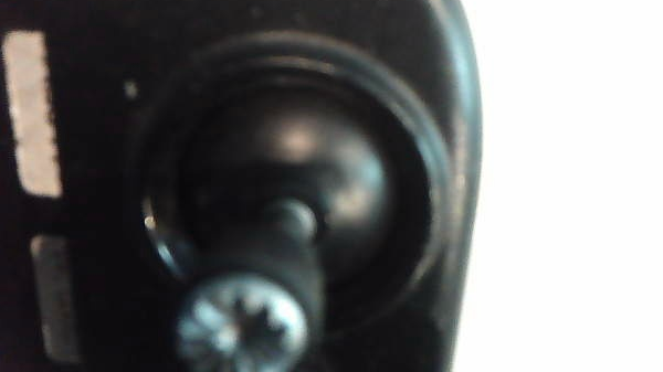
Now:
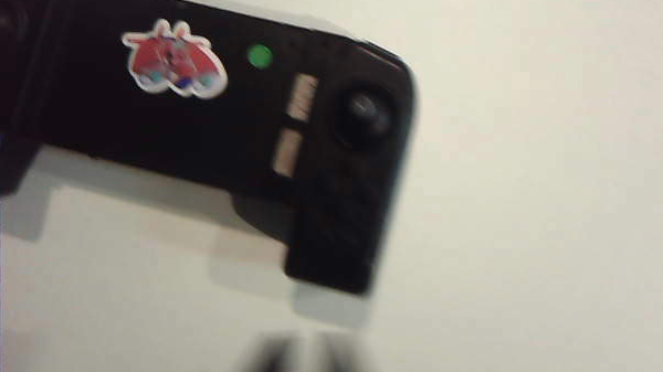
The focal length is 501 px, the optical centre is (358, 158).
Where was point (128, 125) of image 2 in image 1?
out of view
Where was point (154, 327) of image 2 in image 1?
out of view
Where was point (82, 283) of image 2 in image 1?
out of view
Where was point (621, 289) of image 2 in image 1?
out of view
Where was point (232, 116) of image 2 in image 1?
out of view
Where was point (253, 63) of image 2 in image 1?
out of view
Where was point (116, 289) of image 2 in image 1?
out of view
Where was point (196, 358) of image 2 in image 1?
out of view
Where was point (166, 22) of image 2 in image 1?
out of view
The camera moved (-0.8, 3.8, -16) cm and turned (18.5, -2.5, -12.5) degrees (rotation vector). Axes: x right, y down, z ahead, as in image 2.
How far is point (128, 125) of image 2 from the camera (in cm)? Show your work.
Same point in image 1: out of view, so can't triangulate
Depth by eye ≈ 22.9 cm
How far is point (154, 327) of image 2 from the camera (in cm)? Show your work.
Same point in image 1: out of view, so can't triangulate
Depth by eye ≈ 26.4 cm
